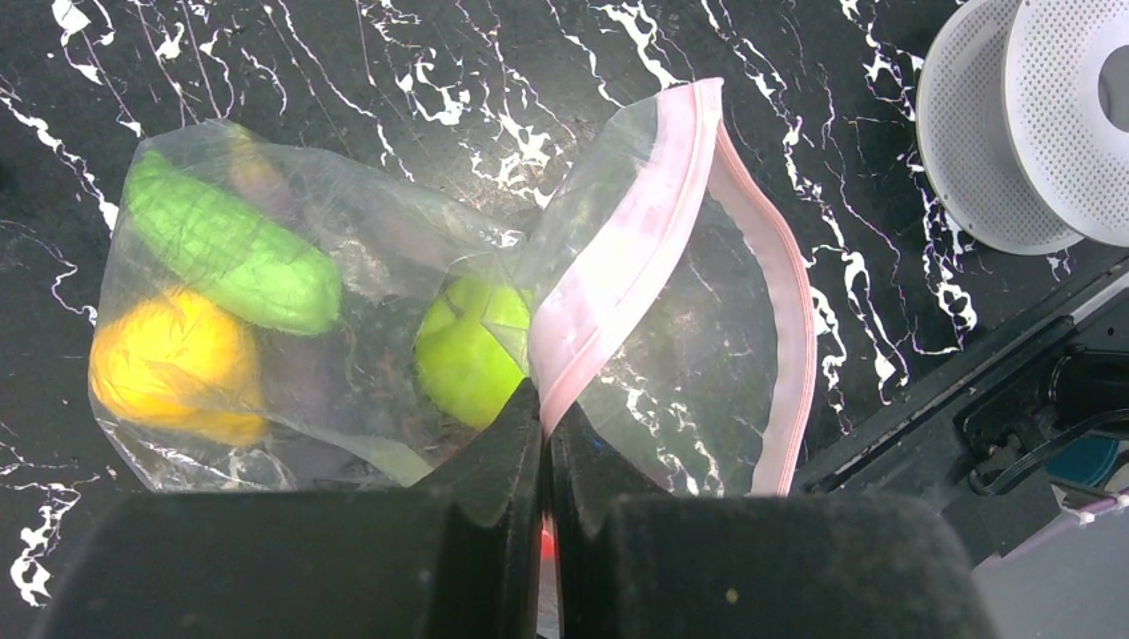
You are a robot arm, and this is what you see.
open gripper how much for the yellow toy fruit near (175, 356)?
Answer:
about 2.7 in
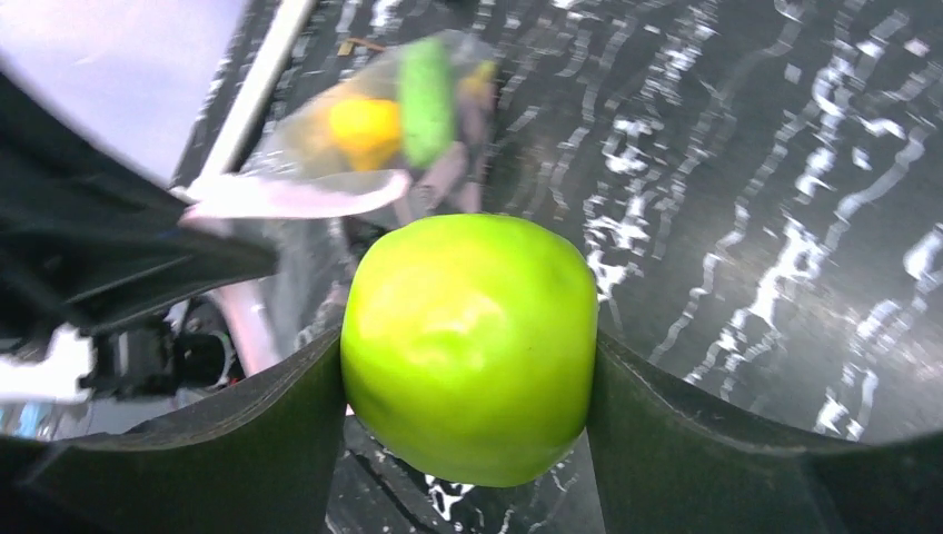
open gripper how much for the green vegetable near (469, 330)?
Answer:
about 2.5 in
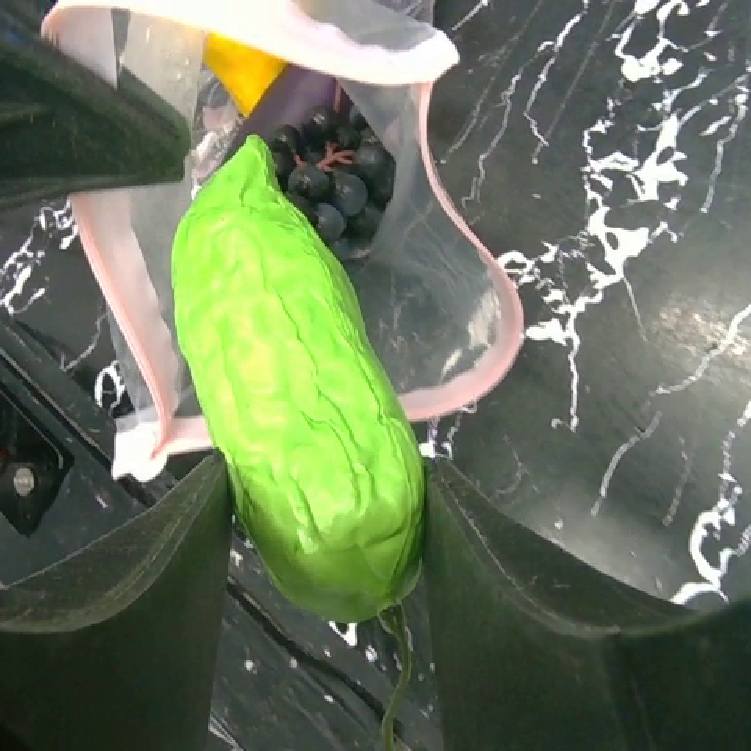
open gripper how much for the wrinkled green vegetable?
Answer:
about 1.5 in
